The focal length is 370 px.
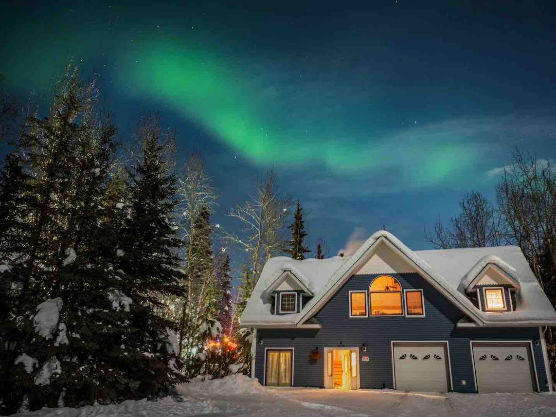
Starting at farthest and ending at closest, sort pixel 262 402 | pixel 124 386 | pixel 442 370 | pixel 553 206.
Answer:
pixel 553 206 → pixel 442 370 → pixel 262 402 → pixel 124 386

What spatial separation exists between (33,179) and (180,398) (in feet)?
30.6

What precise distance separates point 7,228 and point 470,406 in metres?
15.9

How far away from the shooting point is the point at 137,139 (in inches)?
798

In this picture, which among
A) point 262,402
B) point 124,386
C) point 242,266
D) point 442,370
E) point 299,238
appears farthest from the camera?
point 299,238

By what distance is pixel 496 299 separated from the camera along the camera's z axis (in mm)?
17477

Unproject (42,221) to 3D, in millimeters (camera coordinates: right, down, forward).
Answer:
(-7103, 384, 11140)

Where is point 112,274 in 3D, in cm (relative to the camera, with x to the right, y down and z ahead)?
(-523, 207, 1161)

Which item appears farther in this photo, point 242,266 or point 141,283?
point 242,266

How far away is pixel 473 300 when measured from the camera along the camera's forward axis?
59.5 feet

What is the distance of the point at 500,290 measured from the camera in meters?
17.5

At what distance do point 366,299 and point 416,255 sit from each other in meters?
3.53

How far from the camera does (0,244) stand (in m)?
10.9

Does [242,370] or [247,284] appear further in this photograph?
[247,284]

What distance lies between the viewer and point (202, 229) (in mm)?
23069

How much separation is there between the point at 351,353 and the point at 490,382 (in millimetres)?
6357

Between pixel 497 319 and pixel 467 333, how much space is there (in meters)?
1.54

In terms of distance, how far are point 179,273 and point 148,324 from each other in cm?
207

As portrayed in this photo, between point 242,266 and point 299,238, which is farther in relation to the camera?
point 299,238

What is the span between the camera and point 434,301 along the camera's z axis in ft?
59.9

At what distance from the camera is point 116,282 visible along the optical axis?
11.5 meters

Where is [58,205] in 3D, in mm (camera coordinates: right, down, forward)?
(-7601, -115, 12757)

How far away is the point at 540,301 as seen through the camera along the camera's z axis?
16.6 meters
